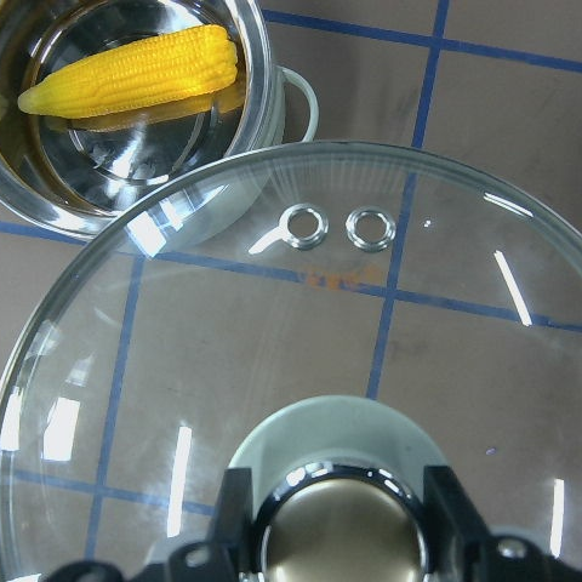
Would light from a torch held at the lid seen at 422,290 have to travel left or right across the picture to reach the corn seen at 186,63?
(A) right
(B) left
(B) left
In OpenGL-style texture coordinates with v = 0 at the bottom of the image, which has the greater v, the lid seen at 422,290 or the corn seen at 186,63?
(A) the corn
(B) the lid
(A) the corn
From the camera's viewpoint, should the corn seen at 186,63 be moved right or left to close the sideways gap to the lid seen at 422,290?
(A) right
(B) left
(A) right
